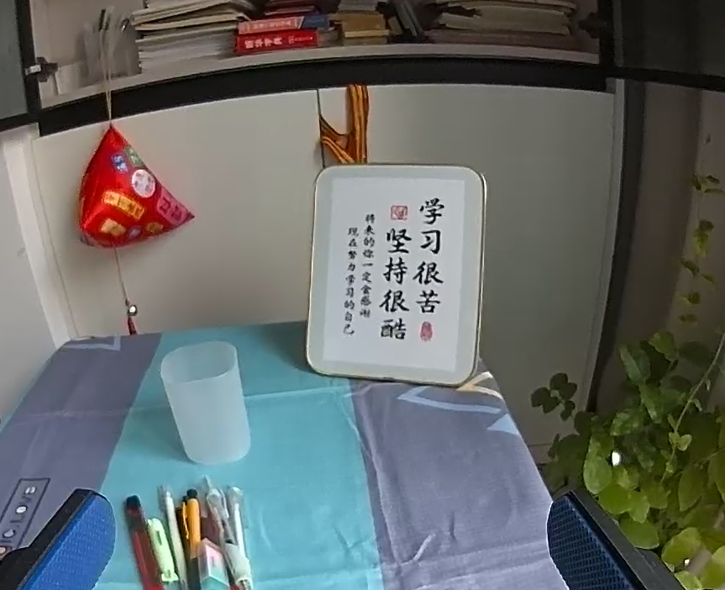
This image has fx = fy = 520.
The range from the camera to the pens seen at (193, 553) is 0.337 m.
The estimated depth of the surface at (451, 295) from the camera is 0.556 m.
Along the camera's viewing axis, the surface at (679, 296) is 0.788 m out.
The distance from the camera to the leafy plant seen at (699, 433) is 0.546 m.
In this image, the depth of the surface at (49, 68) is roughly 0.773 m.
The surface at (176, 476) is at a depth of 0.440 m.
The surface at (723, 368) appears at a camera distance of 0.644 m.
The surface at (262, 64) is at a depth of 0.777 m.
